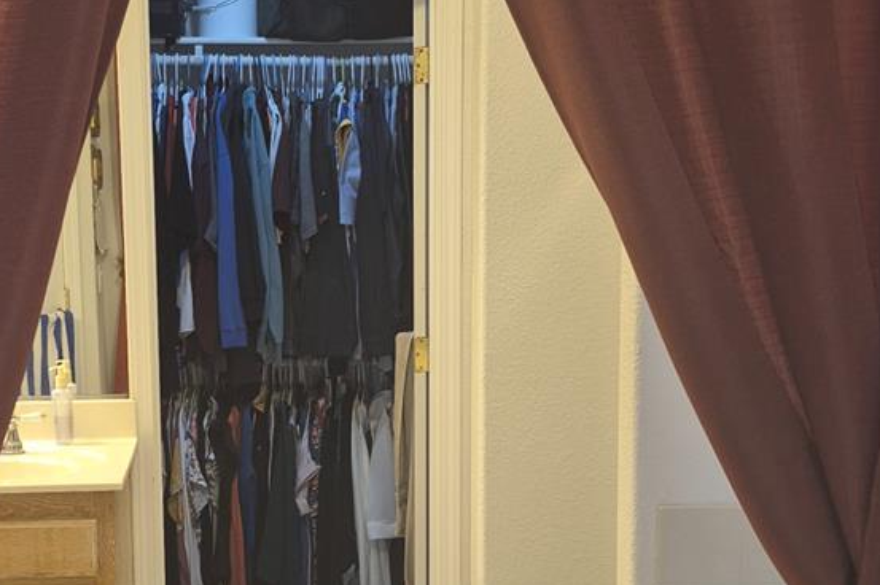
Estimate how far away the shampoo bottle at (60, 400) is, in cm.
394.0
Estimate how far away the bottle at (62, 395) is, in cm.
394.0
